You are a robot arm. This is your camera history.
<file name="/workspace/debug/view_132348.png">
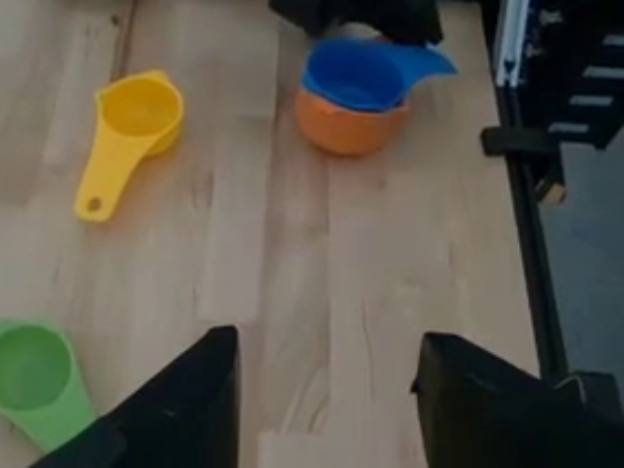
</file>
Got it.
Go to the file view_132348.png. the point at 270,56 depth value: 65.9 centimeters.
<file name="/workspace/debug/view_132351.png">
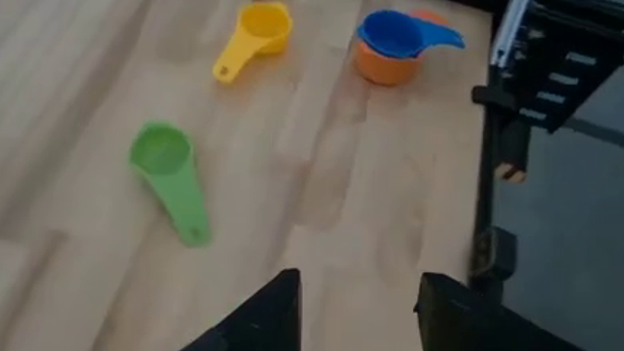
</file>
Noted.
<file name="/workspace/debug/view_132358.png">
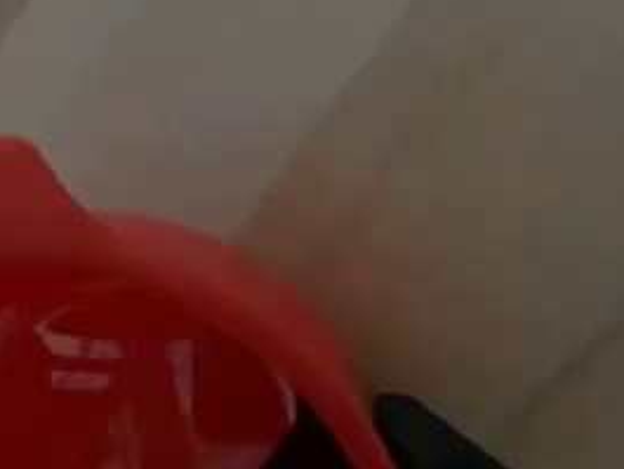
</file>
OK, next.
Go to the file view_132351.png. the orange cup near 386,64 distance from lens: 59.3 centimeters.
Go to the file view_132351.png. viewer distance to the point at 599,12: 74.8 centimeters.
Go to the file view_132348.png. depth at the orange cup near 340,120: 56.3 centimeters.
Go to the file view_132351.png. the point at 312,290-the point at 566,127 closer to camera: The point at 312,290.
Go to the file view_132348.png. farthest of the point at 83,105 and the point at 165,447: The point at 83,105.
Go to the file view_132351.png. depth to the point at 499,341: 6.9 centimeters.
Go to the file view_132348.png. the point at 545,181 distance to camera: 63.7 centimeters.
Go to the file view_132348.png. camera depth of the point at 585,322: 157.8 centimeters.
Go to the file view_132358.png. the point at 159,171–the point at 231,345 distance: 2.8 centimeters.
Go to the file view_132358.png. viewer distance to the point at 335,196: 10.8 centimeters.
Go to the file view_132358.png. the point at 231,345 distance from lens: 11.2 centimeters.
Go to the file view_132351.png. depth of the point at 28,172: 49.2 centimeters.
